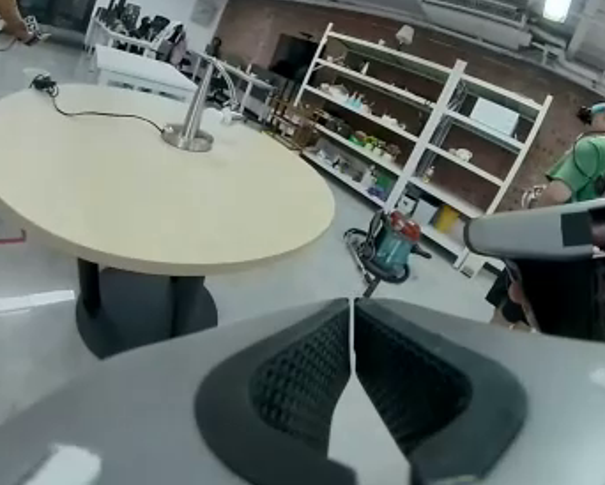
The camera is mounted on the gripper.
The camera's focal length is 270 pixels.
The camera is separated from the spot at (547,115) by 2035 mm.
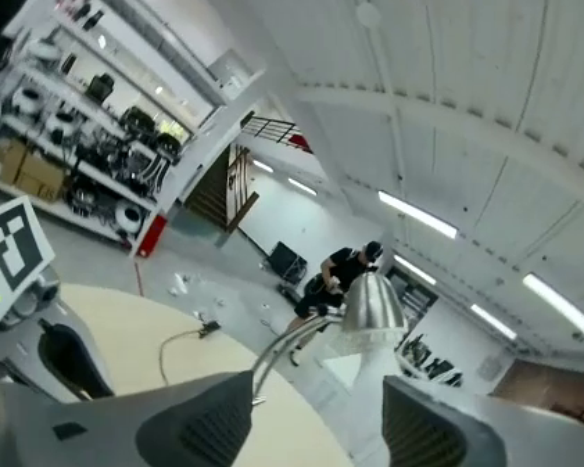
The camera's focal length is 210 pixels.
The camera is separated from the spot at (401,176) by 2907 mm.
